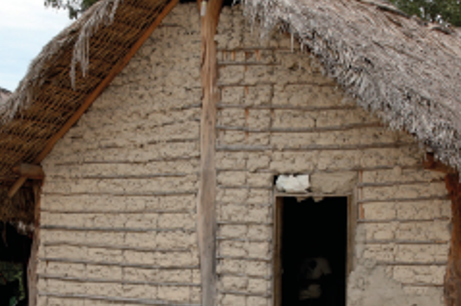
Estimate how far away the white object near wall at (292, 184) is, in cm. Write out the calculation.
Endpoints: (275, 183), (310, 183)
Physical size ≈ 30.1 cm
Apparent size = 310 - 275 = 35 px
Focal length ≈ 840 px
Distance = focal length · physical size / apparent size = 840 · 30.1 / 35 = 722.4 cm
